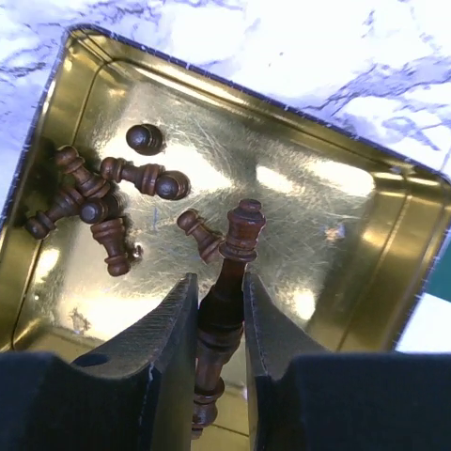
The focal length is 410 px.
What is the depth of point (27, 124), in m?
0.205
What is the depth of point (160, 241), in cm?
21.5
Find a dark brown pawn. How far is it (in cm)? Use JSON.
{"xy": [92, 185], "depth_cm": 19.2}
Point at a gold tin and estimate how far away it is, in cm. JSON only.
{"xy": [358, 206], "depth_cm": 21.3}
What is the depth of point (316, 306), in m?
0.222
